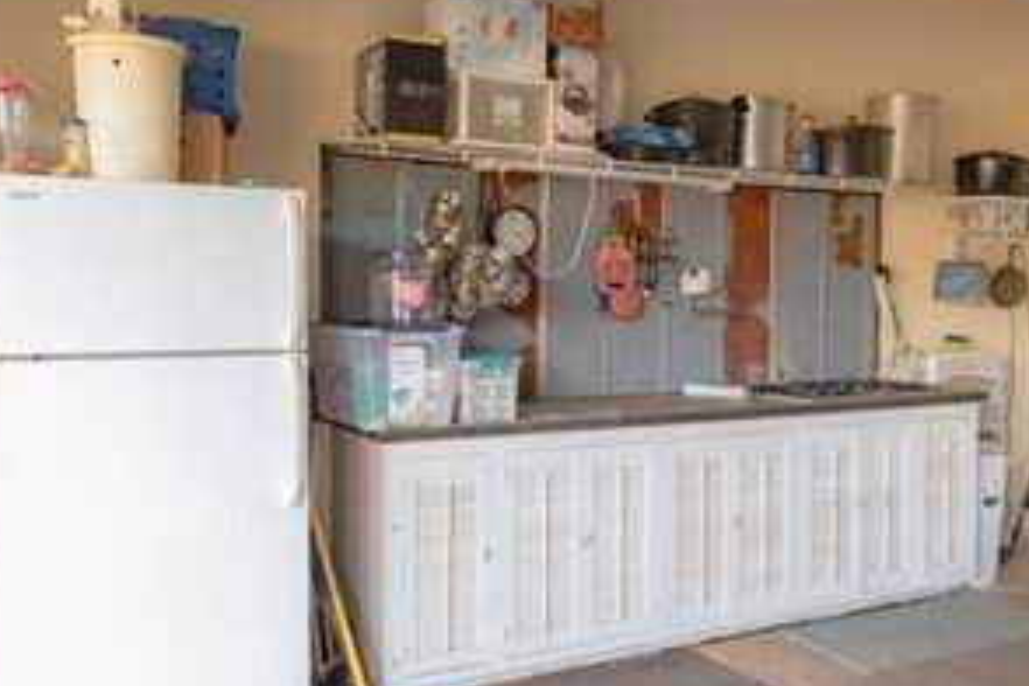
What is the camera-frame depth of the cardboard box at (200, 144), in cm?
315.6
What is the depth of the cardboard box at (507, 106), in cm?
381.6
